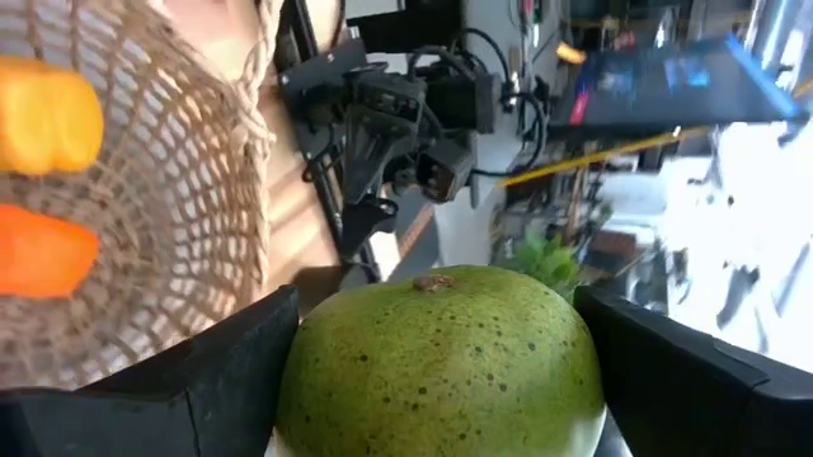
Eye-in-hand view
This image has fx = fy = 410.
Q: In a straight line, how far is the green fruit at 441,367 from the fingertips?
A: 35 mm.
